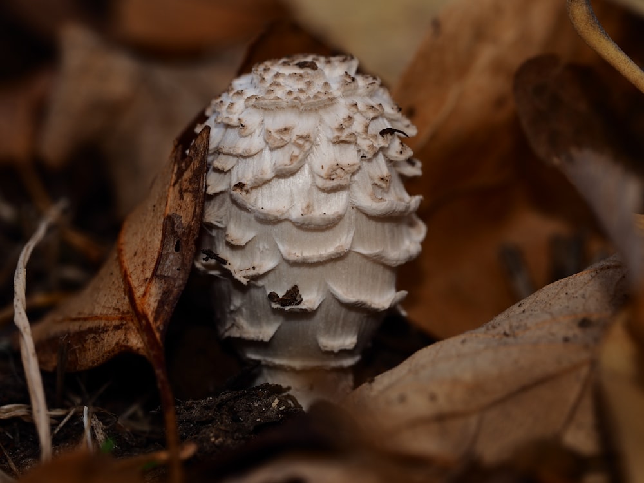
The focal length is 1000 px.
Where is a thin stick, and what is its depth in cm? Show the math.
Position in the image: (29, 340)
Edges: (42, 460), (46, 212)
Span in the image = √((46 - 42)² + (460 - 212)²) = 248 px
Actual span ≈ 4.7 cm
Depth = focal length · actual span / span in the image = 1000 · 4.7 / 248 = 19.0 cm
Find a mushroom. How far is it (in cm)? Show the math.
Position in the image: (306, 217)
Edges: (303, 405), (311, 55)
Span in the image = √((311 - 303)² + (405 - 55)²) = 350 px
Actual span ≈ 7.3 cm
Depth = focal length · actual span / span in the image = 1000 · 7.3 / 350 = 20.9 cm
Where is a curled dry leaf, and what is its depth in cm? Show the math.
Position in the image: (501, 379)
Edges: (377, 441), (625, 298)
Span in the image = √((625 - 377)² + (441 - 298)²) = 286 px
Actual span ≈ 5.0 cm
Depth = focal length · actual span / span in the image = 1000 · 5.0 / 286 = 17.5 cm
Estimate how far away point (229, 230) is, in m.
0.207
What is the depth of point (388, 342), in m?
0.249
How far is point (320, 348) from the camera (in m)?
0.218
